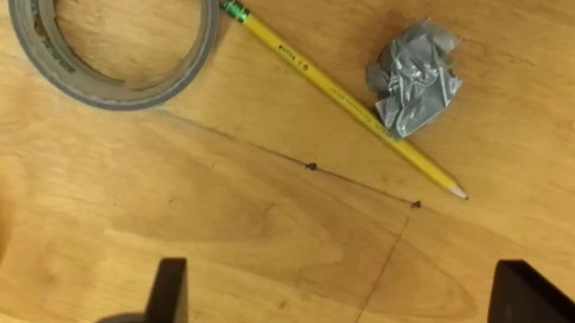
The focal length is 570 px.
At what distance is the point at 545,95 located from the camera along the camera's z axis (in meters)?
0.334

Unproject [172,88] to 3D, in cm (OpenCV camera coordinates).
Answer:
(-5.3, -3.4, 26.1)

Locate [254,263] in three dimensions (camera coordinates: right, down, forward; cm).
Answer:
(-2.0, 6.1, 33.8)

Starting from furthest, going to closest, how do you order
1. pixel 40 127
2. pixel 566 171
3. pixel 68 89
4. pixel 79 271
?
pixel 566 171
pixel 79 271
pixel 40 127
pixel 68 89

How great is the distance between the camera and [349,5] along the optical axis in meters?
0.306

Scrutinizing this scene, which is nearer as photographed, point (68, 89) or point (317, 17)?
point (68, 89)

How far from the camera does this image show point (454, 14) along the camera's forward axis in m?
0.315

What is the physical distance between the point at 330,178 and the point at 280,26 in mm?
89

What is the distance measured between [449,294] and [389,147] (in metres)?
0.106

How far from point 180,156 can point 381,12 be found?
0.430 feet

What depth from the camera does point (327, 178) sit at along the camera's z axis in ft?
1.083

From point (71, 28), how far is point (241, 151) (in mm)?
110

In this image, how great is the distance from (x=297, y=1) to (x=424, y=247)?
16.2cm

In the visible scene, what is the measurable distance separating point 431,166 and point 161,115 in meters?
0.153

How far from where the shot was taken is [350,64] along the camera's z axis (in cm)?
31.4

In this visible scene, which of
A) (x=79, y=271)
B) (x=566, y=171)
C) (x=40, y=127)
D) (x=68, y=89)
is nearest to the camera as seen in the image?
(x=68, y=89)

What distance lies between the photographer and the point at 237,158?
1.047ft

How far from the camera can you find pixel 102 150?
30.7cm

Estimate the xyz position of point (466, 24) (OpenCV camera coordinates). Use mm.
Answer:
(93, -72, 317)

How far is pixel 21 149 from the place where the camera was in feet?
0.985

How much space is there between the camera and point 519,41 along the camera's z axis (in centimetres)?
32.3

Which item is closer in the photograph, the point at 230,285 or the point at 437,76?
the point at 437,76
